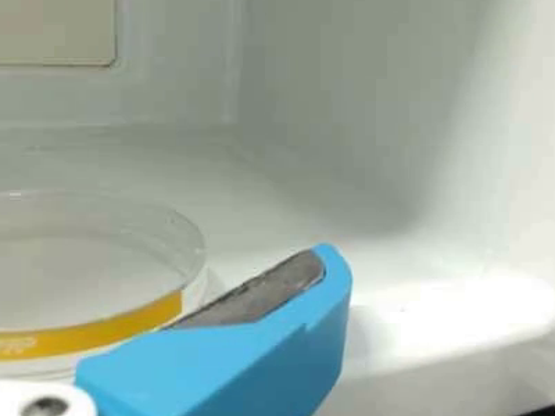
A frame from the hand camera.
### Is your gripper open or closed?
I can't tell; only one finger is clearly visible

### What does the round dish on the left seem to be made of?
Clear plastic or glass

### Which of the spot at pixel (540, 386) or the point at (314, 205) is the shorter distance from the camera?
Looks like the spot at pixel (540, 386).

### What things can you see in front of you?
A round clear dish, a blue gripper finger and a white compartment

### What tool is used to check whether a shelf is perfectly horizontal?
A spirit level

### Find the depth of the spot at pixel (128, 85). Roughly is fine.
I'd say 38cm.

